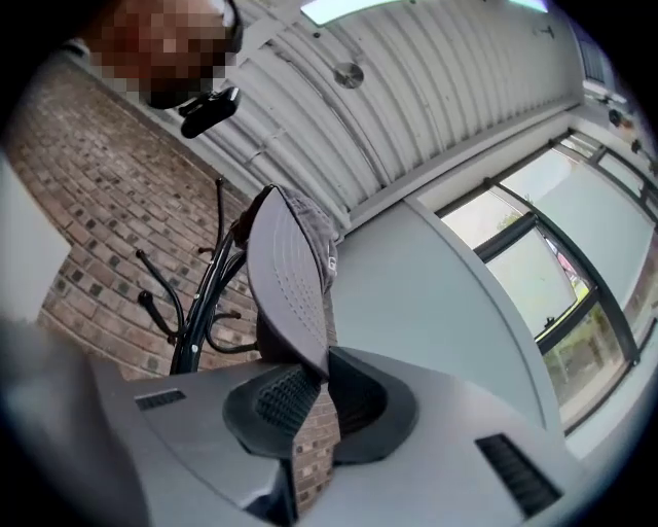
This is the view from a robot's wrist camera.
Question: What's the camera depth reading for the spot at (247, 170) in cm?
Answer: 97.4 centimeters

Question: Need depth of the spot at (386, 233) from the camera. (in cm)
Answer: 140.0 centimeters

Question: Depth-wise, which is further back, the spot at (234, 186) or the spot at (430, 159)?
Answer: The spot at (430, 159)

